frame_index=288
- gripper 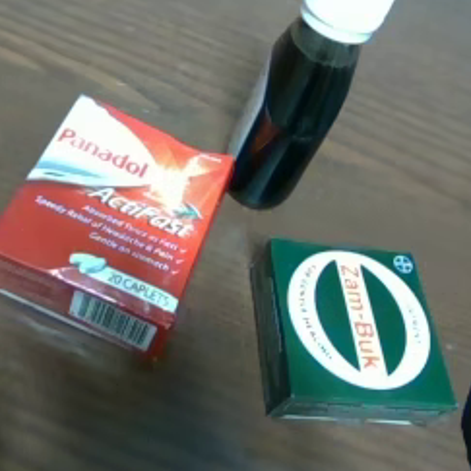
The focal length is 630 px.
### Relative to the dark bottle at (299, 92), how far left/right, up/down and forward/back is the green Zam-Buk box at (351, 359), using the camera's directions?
0.5 inches right, then 3.8 inches down, then 0.8 inches back

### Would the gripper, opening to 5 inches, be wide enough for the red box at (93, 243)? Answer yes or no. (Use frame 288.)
yes

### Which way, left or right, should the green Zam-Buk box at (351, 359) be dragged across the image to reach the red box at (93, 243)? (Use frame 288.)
left

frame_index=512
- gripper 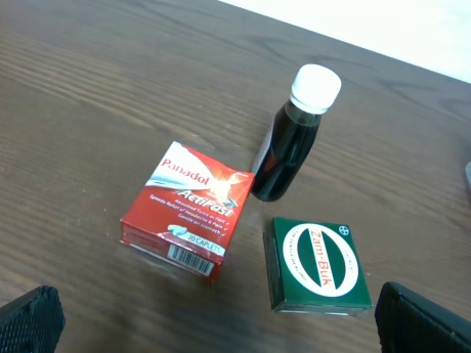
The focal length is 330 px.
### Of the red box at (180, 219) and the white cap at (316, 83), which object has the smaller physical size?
the white cap

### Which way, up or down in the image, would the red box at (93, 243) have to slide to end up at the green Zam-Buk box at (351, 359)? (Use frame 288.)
down

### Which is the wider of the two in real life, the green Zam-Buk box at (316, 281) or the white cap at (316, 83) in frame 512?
the green Zam-Buk box

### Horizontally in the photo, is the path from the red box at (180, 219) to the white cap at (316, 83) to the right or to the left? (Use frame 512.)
right

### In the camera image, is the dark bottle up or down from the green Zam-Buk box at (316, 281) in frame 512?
up

